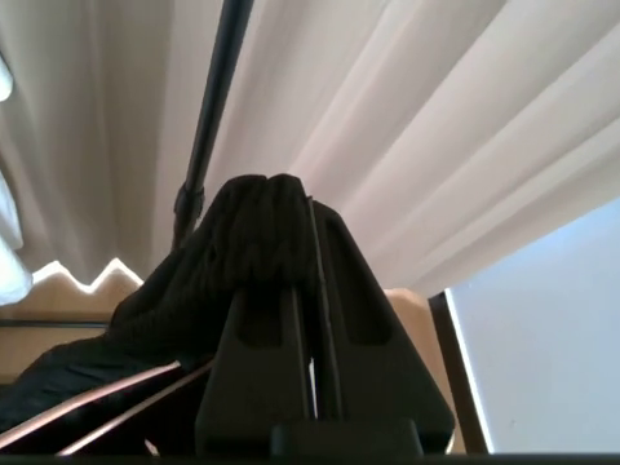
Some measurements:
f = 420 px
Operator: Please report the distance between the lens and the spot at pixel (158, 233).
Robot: 94.9 centimeters.
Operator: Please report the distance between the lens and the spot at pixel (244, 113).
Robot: 72.4 centimeters.
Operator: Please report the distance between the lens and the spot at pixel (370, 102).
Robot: 68.1 centimeters.
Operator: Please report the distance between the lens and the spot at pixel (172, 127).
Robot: 65.2 centimeters.
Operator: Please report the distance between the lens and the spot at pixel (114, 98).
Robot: 64.6 centimeters.
